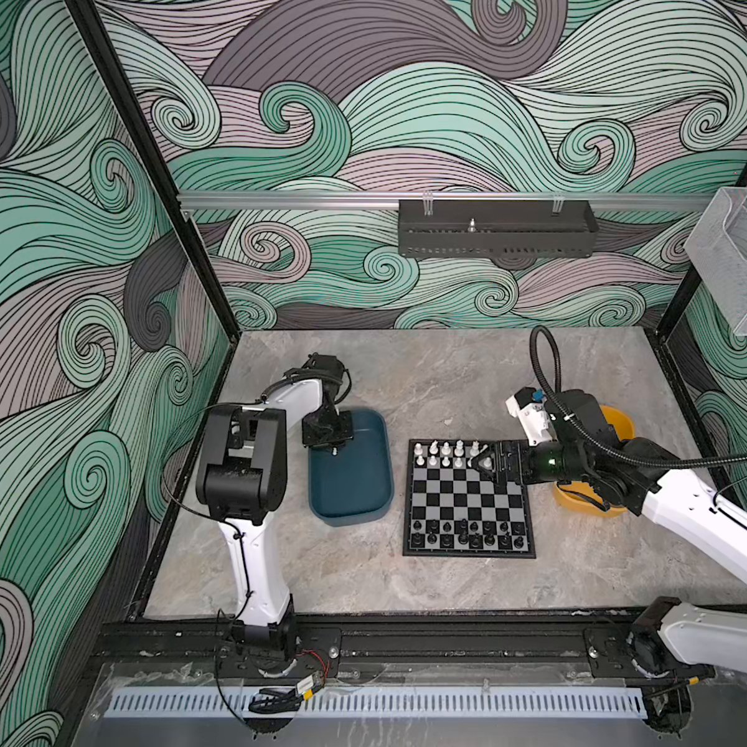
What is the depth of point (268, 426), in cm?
55.5
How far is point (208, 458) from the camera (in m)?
0.551
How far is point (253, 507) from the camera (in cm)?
54.5
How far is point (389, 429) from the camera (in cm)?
104.8
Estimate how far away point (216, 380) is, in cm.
119.6
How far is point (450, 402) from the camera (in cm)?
110.1
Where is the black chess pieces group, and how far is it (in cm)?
(469, 533), 86.1 cm
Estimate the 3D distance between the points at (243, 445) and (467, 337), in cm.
75.8
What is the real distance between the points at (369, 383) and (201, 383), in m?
0.415
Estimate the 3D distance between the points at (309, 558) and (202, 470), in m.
0.387
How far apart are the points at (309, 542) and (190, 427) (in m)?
0.437
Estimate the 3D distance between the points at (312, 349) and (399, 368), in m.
0.244
